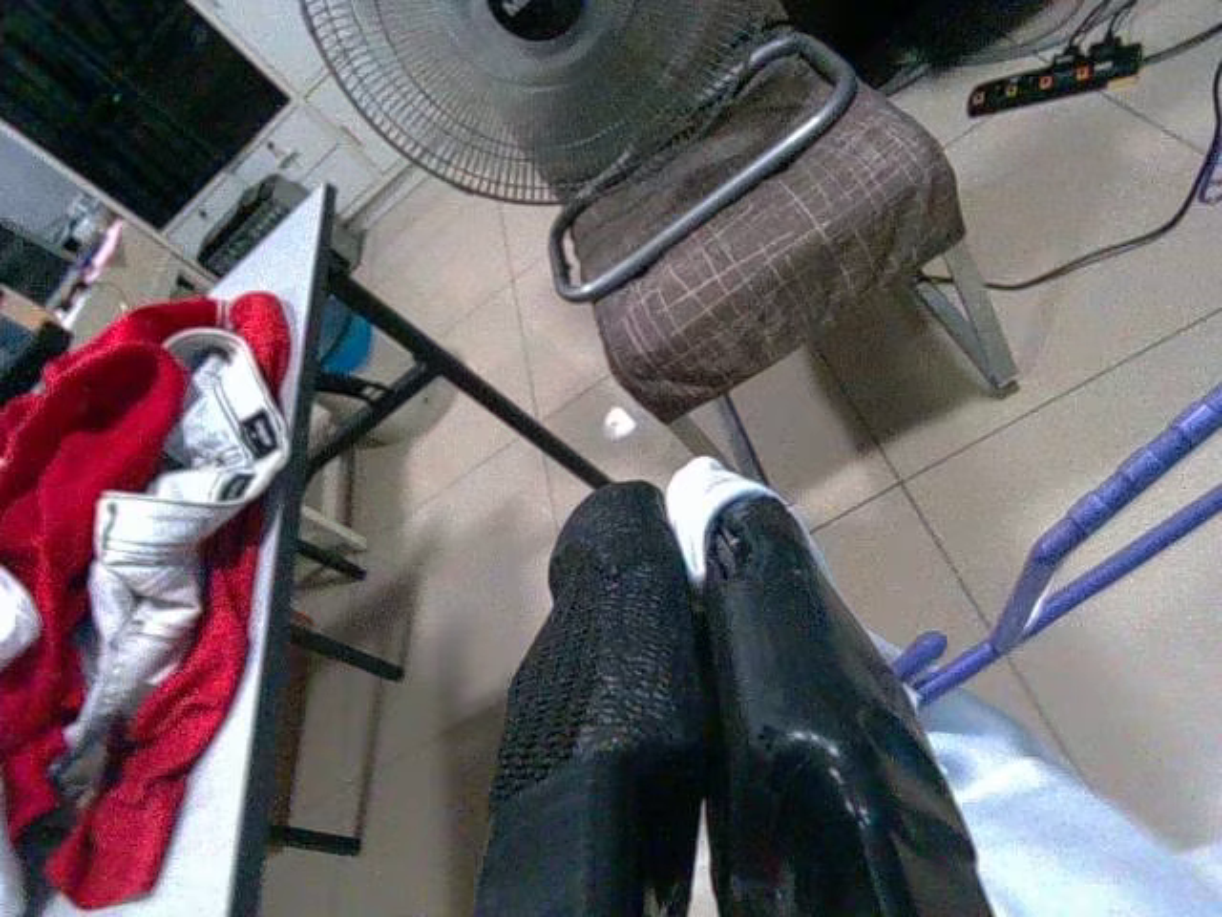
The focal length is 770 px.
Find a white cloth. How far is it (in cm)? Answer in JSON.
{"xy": [226, 447], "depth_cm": 57.0}
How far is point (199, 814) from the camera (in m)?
0.405
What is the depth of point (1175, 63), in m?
1.170
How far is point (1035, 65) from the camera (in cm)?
131.7
